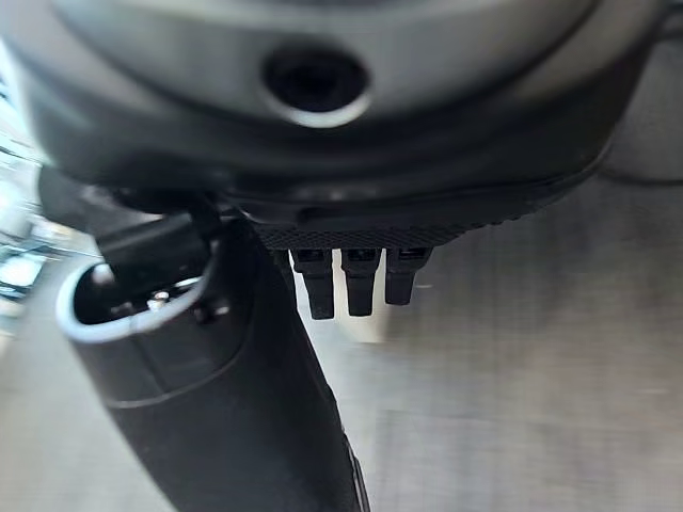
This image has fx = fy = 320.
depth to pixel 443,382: 0.60 metres
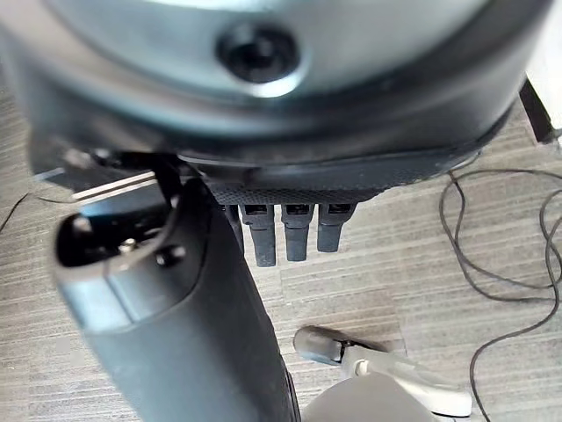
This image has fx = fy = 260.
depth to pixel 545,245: 0.54 metres
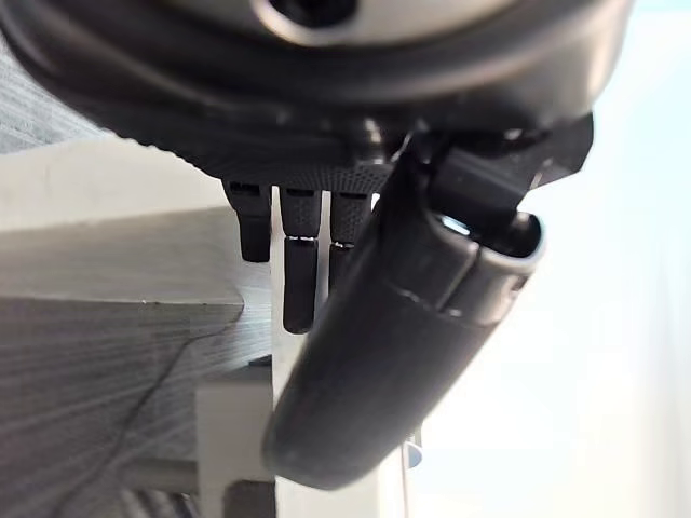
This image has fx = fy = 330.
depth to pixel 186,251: 0.31 metres
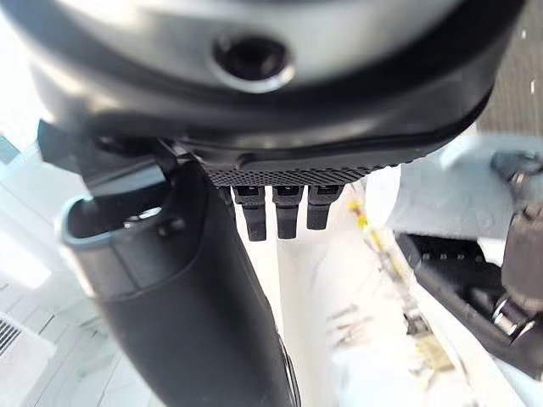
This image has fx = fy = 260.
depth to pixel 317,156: 0.07 metres
